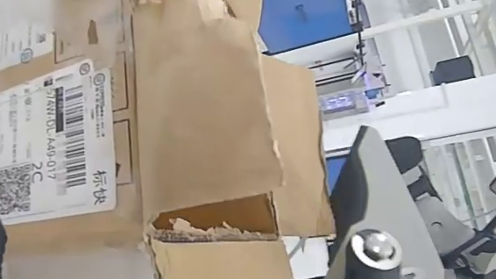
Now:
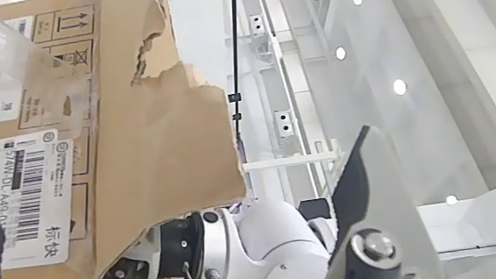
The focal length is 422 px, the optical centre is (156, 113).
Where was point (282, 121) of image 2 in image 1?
out of view
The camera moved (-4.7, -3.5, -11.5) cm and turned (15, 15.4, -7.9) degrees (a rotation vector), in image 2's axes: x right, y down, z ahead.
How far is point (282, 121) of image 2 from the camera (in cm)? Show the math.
Same point in image 1: out of view, so can't triangulate
Depth by eye ≈ 688.6 cm
